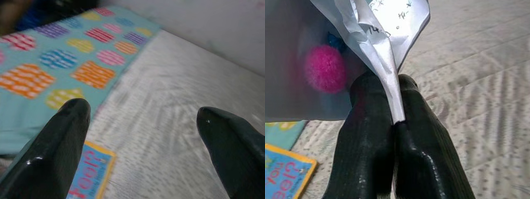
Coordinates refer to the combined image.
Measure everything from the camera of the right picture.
Does a 0.036 m opening suffice to grasp the fuzzy pink ball at 325,68 across its width? Answer: Yes.
The fuzzy pink ball at 325,68 is how far from the camera, in m? Just the number. Answer: 0.10
